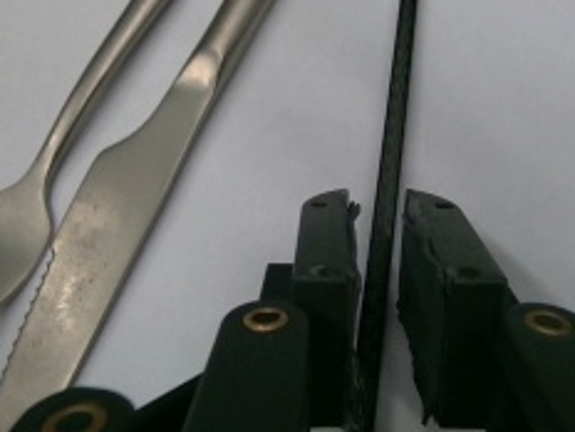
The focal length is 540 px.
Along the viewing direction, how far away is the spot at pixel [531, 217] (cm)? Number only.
11.5
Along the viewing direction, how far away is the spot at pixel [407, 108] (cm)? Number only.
12.9
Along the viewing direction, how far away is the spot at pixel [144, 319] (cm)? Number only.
11.9
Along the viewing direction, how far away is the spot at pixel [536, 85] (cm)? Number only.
12.6
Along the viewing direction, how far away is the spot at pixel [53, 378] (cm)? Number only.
11.7
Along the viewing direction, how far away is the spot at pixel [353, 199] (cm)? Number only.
12.2
